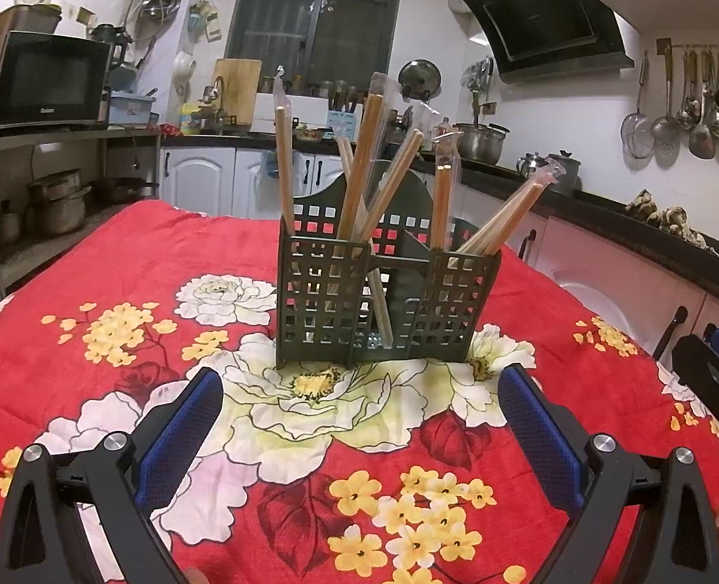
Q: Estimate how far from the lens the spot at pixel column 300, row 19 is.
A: ~1.84 m
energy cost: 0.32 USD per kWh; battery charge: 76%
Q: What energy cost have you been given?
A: The energy cost given is 0.32 USD per kWh.
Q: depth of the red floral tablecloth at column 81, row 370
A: ~0.19 m
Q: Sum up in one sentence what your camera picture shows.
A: A dark green slotted holder with bundles of thin sticks stands on a red floral cloth in a kitchen, in front of my open gripper.
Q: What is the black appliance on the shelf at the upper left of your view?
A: A microwave oven
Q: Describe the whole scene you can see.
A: My two gripper fingers with blue pads reach over a table covered with a red cloth printed with large flowers, where a dark green slotted holder contains several bundles of sticks that look like chopsticks. Behind it is a kitchen with white cabinets, a dark countertop, pots and a range hood. Ladles and a strainer hang on the wall at the right.
